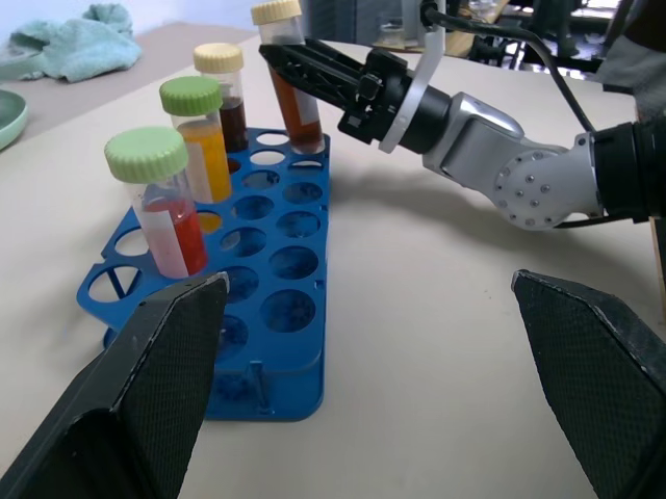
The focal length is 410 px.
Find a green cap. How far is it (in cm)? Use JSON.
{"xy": [149, 155], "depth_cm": 17.5}
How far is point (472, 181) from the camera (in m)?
0.302
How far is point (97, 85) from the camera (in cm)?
55.9
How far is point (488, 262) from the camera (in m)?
0.292
